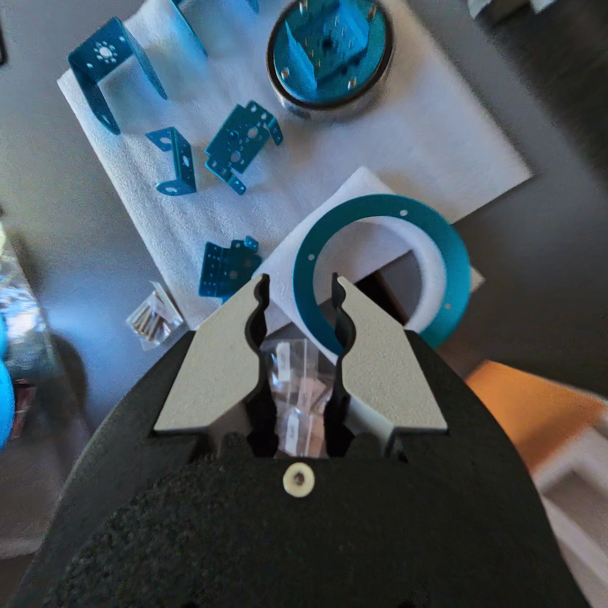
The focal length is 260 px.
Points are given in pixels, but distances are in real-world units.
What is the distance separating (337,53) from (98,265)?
0.267 m

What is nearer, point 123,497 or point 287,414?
point 123,497

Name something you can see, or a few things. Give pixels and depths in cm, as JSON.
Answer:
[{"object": "round blue assembly", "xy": [329, 49], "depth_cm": 18.3}, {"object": "white foam sheet", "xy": [362, 148], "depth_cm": 19.8}]

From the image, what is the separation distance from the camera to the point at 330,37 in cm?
18.2

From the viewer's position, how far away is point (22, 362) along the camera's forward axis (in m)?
0.256

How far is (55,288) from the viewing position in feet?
0.817

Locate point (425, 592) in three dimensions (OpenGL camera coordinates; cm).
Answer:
(1.8, -4.2, -3.7)

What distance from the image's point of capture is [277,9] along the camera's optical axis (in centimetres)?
21.0

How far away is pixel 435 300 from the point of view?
175 millimetres

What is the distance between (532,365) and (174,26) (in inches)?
15.78

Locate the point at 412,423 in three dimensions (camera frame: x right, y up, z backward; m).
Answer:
(0.027, -0.030, -0.063)

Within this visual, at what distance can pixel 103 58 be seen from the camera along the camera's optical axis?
0.730 ft

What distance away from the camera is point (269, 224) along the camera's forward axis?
20.9 cm

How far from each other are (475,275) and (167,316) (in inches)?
9.90

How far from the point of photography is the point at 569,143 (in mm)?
178

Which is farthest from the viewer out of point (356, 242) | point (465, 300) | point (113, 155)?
point (113, 155)

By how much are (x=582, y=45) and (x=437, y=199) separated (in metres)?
0.140

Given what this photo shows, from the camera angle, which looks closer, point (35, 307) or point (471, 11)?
point (471, 11)
